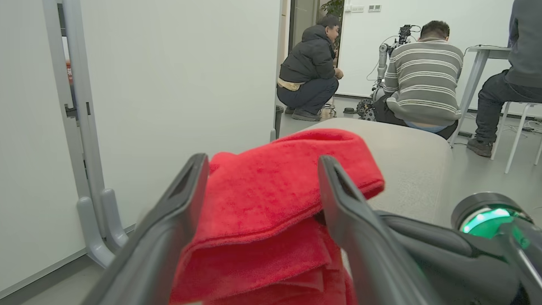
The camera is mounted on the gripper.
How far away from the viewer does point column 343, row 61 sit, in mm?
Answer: 4025mm
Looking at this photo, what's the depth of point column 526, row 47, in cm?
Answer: 139.1cm
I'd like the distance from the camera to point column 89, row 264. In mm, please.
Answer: 791mm
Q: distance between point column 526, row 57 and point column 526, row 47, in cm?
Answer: 4.9cm
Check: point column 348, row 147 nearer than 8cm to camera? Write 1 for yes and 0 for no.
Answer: 0
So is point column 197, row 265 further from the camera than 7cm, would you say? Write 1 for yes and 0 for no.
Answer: 1
